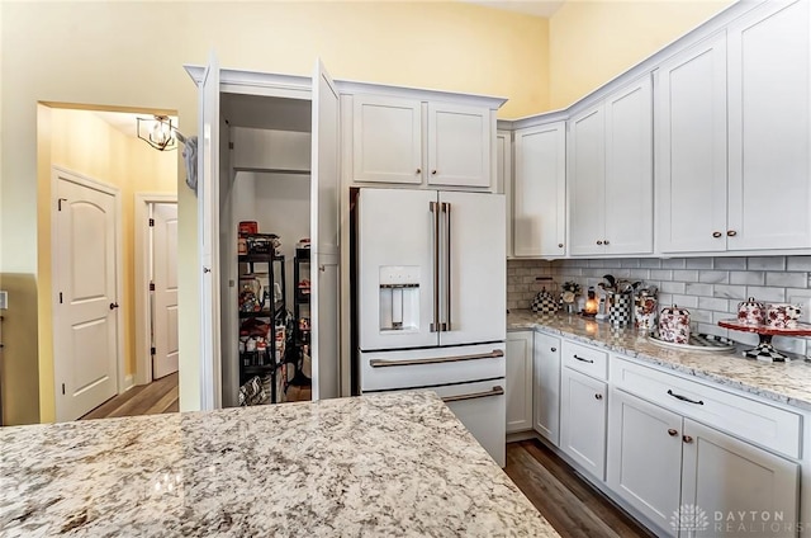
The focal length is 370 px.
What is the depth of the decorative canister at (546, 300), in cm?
307.6
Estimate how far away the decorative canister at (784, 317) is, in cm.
163.2
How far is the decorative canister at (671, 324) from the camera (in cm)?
193.4
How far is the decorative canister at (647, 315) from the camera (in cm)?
230.9
